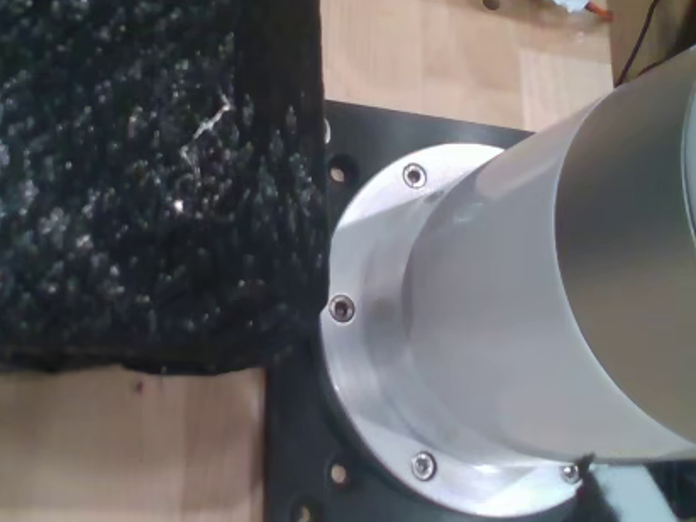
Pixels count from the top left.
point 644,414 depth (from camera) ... 23.3 cm
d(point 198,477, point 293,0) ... 14.2 cm
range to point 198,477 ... 30.7 cm
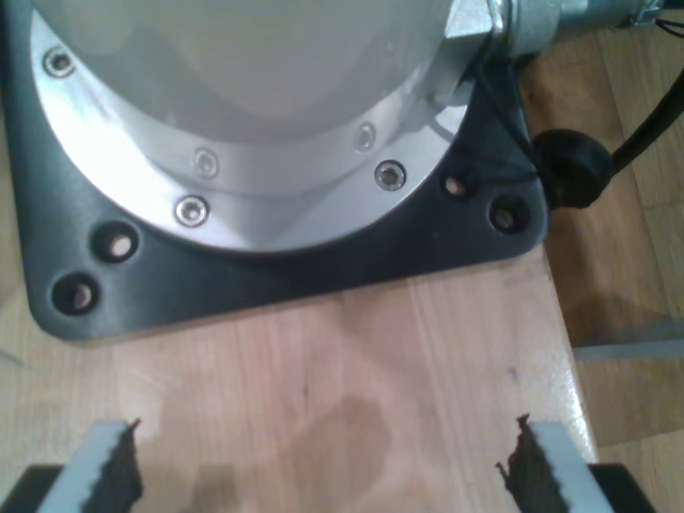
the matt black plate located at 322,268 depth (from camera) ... 18.1 cm
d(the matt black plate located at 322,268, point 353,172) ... 2.8 cm
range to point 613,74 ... 99.5 cm
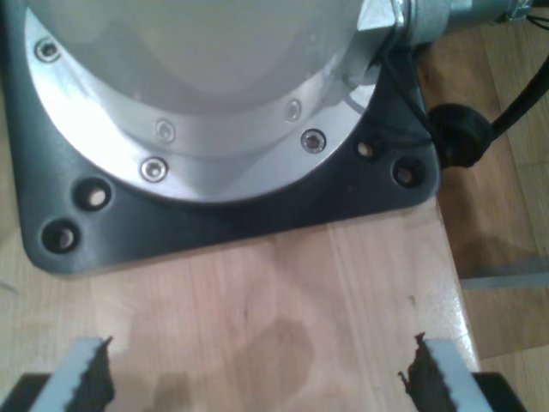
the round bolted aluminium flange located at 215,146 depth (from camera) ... 16.4 cm
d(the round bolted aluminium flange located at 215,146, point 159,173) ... 2.2 cm
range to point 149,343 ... 17.6 cm
